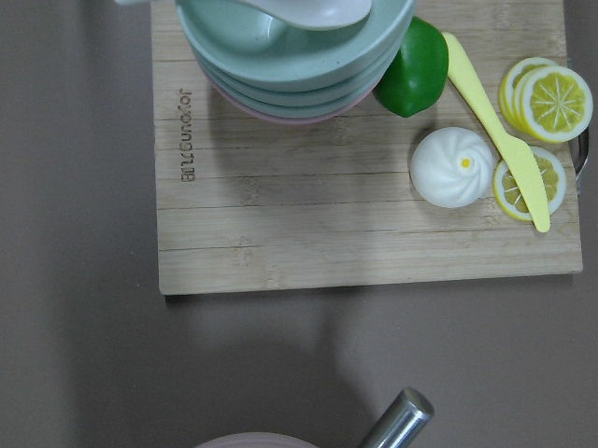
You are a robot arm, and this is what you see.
Which is farther away in this picture, the spot at pixel (x=291, y=35) or the spot at pixel (x=49, y=126)?
Options: the spot at pixel (x=291, y=35) | the spot at pixel (x=49, y=126)
the spot at pixel (x=49, y=126)

Could you estimate how far the spot at pixel (x=277, y=80) is from the camera?
Options: 22 centimetres | 12 centimetres | 39 centimetres
22 centimetres

Given the spot at pixel (x=338, y=91) and the spot at pixel (x=364, y=364), return the one closer to the camera.
Options: the spot at pixel (x=338, y=91) | the spot at pixel (x=364, y=364)
the spot at pixel (x=338, y=91)

Does the spot at pixel (x=70, y=188) fall at a range of less than 50 centimetres from the camera?
Options: Yes | No
Yes

How far is the spot at pixel (x=277, y=80) located from the spot at pixel (x=364, y=364)?
Options: 8 centimetres | 38 centimetres | 14 centimetres | 23 centimetres
23 centimetres

How far is the spot at pixel (x=350, y=206) from me, looking through this camera?
Options: 49 centimetres | 33 centimetres
33 centimetres

